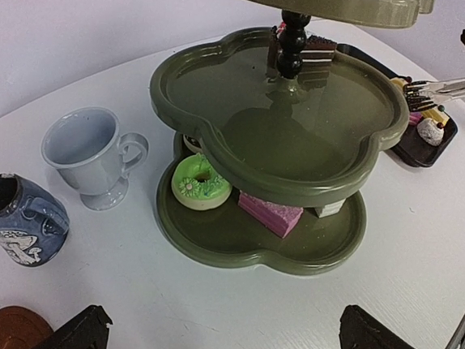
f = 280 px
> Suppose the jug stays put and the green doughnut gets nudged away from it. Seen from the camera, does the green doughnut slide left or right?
Right
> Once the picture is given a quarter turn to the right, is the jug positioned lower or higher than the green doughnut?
Higher
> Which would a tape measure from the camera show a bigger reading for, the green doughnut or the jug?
The green doughnut
